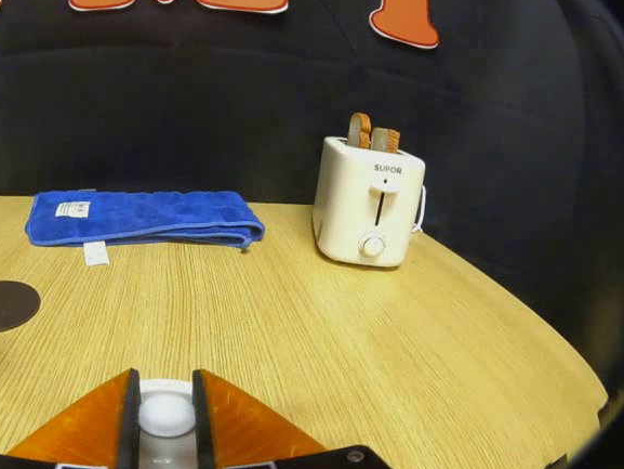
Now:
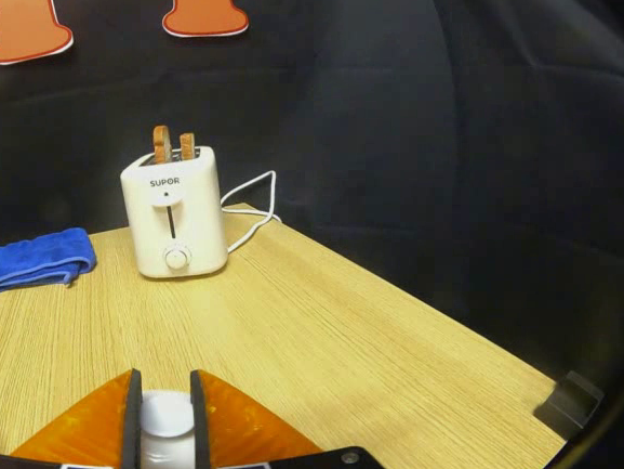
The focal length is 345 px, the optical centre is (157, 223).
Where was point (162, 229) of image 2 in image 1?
[369, 213]
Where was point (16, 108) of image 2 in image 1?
[213, 56]
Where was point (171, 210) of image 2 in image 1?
[383, 198]
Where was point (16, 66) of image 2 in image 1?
[222, 13]
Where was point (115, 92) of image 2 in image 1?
[315, 68]
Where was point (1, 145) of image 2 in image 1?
[186, 89]
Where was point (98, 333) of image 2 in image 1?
[302, 307]
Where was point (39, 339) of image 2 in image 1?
[234, 304]
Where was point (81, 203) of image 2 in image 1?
[250, 169]
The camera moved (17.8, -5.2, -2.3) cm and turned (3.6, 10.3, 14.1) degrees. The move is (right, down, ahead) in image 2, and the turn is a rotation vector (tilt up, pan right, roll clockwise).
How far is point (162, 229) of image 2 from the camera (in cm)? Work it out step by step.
Same point in image 1: (369, 213)
Lens distortion: too large to triangulate
Depth ≈ 44.1 cm
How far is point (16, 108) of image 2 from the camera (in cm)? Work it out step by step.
Same point in image 1: (213, 56)
Lens distortion: too large to triangulate
Depth ≈ 55.3 cm
